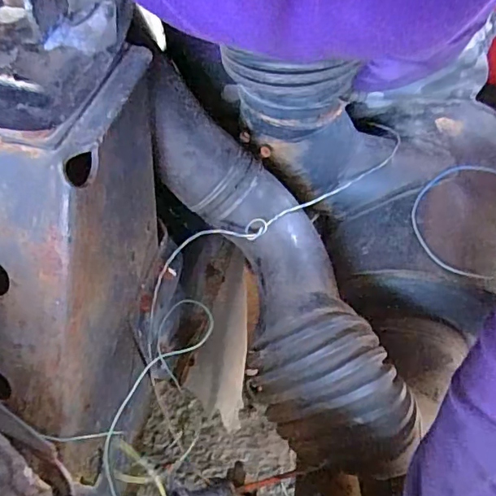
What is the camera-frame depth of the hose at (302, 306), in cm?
44.6
